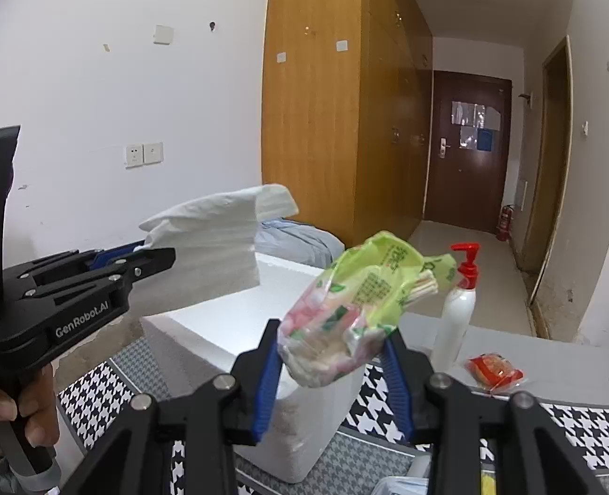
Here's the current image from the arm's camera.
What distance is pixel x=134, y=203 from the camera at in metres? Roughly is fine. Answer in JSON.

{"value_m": 1.0}

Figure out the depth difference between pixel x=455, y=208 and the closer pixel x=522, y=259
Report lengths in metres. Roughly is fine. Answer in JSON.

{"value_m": 1.2}

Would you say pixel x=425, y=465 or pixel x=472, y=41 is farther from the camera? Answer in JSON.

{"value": "pixel x=472, y=41"}

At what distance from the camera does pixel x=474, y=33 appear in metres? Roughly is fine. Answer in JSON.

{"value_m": 2.3}

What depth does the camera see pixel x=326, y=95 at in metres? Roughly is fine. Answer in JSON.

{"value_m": 1.3}

